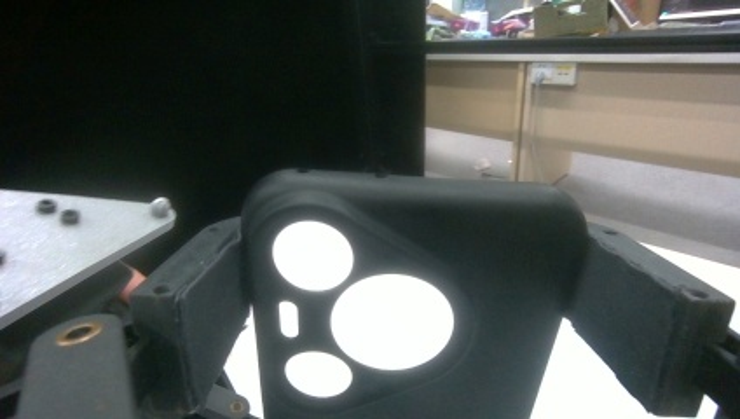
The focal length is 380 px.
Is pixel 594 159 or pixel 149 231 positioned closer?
pixel 149 231

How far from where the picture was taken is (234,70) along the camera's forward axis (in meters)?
1.18

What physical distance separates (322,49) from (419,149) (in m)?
0.52

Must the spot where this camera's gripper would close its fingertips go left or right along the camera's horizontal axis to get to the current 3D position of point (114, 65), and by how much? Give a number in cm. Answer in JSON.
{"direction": "left", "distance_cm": 64.7}

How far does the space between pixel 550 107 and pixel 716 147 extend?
546 millimetres

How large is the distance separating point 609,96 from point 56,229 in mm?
1662

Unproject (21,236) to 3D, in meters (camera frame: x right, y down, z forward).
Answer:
(-0.090, 0.007, 0.097)

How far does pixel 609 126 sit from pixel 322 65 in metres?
1.11

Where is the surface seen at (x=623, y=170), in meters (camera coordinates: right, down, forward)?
(1.418, -0.222, 2.106)

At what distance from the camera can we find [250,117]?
1.25 m

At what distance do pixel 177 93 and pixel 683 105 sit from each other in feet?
5.25

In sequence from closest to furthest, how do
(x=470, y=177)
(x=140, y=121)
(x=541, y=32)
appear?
(x=140, y=121) < (x=541, y=32) < (x=470, y=177)

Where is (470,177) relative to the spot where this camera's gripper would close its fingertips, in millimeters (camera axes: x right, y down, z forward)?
(572, -196, 2087)

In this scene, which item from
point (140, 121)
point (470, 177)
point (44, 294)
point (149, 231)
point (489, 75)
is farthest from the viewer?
point (470, 177)

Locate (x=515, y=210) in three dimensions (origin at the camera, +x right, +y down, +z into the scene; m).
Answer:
(0.031, 0.000, 0.082)

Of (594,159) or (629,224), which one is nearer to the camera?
(629,224)

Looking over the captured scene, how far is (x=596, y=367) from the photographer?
271 millimetres

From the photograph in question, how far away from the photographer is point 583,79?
1.42m

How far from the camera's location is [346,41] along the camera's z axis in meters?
1.43

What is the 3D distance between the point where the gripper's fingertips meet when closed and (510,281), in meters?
0.04

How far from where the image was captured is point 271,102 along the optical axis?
1.29m

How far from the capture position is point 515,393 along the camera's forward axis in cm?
9.5

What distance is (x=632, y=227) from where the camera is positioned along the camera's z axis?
63.18 inches

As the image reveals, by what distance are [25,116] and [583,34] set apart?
69.57 inches

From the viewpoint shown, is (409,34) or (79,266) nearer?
(79,266)

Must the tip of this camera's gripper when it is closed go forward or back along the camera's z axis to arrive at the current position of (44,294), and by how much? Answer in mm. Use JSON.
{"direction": "back", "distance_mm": 22}

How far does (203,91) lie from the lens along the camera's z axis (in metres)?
1.12
